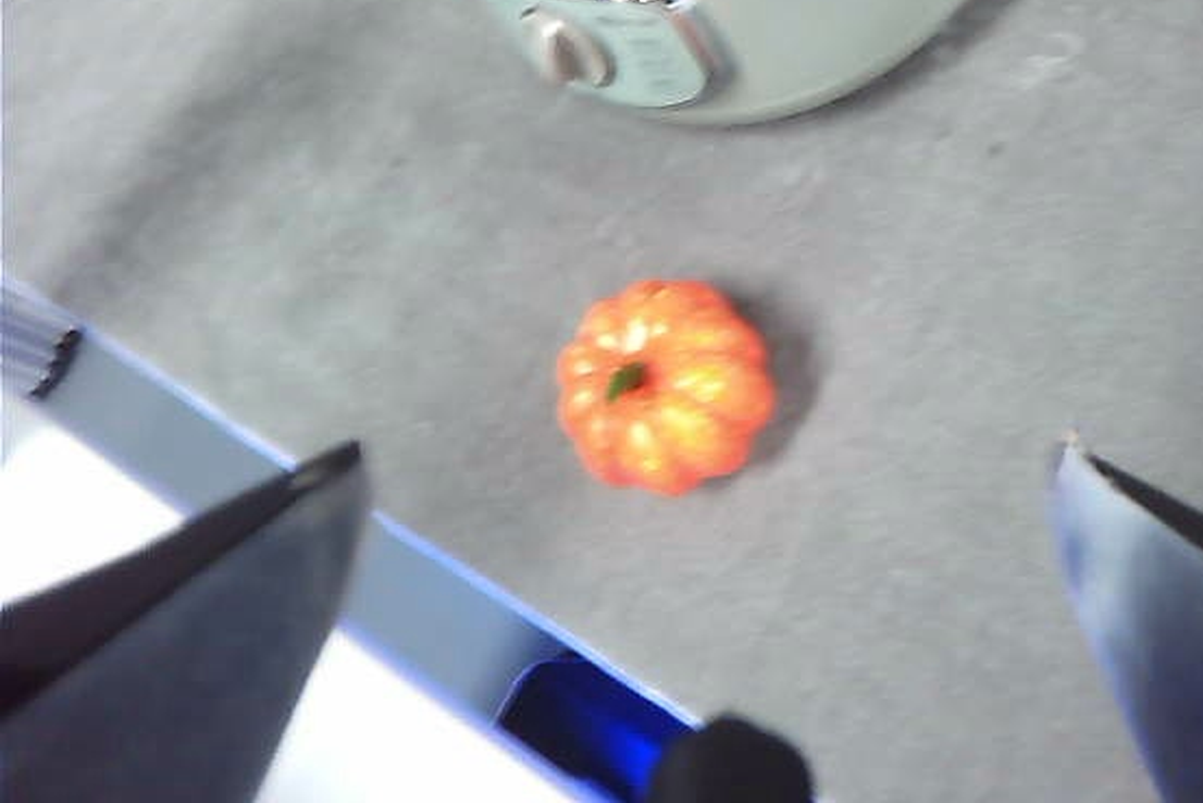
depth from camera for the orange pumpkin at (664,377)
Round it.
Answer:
Approximately 36 cm.
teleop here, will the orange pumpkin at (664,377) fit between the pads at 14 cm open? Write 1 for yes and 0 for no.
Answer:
1
